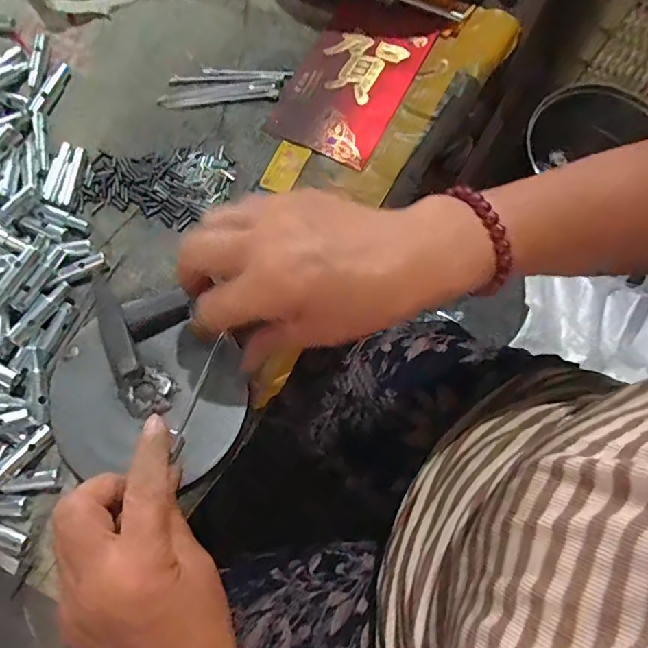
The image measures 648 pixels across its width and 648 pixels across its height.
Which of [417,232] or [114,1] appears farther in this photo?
[114,1]

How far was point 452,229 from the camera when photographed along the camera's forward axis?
27.6 centimetres

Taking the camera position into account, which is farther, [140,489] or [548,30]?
[548,30]

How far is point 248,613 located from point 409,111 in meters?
0.45

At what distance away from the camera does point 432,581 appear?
1.260 feet

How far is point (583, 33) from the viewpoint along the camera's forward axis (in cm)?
112.8

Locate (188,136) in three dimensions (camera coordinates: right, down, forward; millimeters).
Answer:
(-107, -147, 402)

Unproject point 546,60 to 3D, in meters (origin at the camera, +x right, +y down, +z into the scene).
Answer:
(0.510, -0.606, 1.211)

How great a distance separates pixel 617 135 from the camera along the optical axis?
3.711 ft

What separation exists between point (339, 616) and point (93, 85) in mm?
503

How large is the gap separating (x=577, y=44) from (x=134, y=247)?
1.19m

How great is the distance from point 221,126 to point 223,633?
1.150 ft

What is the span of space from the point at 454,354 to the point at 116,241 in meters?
0.34

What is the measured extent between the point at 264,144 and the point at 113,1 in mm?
197

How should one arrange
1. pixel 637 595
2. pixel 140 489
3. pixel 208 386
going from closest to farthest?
pixel 637 595 → pixel 140 489 → pixel 208 386

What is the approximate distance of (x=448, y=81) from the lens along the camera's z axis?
42.1cm

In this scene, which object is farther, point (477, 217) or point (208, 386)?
point (208, 386)

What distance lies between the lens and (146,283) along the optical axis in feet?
1.18

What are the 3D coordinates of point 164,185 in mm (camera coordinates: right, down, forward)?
(-119, -104, 382)

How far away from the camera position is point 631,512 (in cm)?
23.7

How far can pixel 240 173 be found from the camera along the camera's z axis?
0.39 meters

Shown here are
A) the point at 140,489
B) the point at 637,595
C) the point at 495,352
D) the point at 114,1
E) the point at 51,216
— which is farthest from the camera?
the point at 495,352

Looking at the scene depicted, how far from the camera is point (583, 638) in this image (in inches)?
9.01
